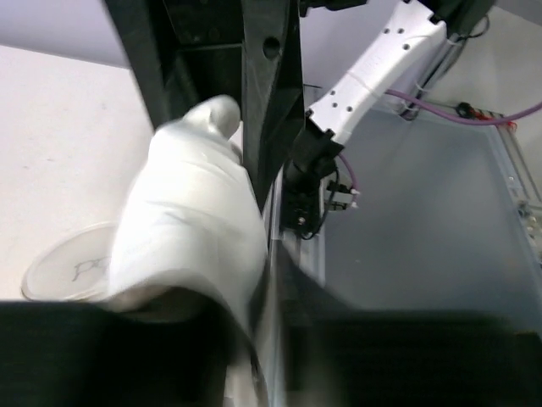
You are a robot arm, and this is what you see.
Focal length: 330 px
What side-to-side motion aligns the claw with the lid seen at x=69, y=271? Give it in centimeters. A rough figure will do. Roughly 28 cm left.
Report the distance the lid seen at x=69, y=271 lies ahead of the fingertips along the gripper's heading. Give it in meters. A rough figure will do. The lid seen at x=69, y=271 is 0.14 m ahead.
